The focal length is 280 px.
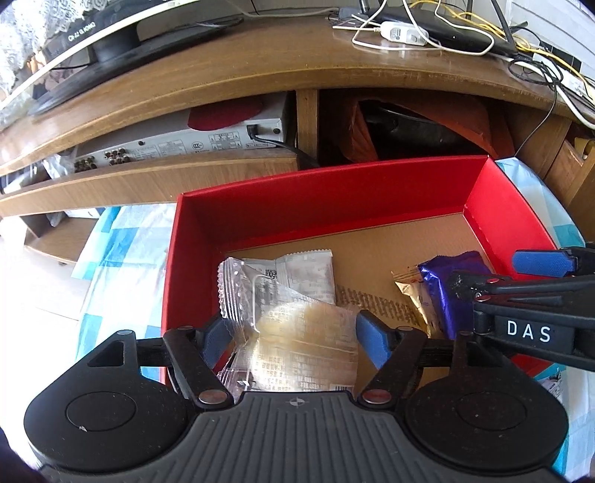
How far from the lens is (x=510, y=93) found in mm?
190

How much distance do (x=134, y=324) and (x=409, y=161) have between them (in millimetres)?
271

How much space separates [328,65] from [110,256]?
0.931 feet

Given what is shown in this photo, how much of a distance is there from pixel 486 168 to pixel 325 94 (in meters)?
0.197

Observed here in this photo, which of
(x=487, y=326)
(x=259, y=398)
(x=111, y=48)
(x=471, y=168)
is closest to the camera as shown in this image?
(x=259, y=398)

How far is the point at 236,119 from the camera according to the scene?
265 millimetres

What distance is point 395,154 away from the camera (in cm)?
35.1

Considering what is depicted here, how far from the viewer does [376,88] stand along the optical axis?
0.933ft

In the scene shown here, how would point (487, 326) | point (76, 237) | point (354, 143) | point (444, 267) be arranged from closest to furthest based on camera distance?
point (487, 326) → point (444, 267) → point (354, 143) → point (76, 237)

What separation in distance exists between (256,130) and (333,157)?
10.4 cm

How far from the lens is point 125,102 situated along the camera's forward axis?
199mm

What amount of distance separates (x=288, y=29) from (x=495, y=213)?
358 mm

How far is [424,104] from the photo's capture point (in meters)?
0.285

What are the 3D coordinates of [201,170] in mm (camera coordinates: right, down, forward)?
(-94, -79, 255)

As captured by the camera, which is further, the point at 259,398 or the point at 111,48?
the point at 111,48

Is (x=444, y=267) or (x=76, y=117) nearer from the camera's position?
(x=444, y=267)

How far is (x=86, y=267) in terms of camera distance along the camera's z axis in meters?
0.343

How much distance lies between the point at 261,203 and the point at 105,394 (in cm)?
18.0

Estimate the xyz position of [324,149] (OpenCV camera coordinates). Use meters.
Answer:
(0.032, -0.121, 0.319)

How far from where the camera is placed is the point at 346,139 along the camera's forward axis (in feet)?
1.003

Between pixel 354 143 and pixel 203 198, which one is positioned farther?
pixel 354 143

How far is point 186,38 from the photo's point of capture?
12.04 inches

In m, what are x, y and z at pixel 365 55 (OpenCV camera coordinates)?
(0.064, -0.183, 0.208)
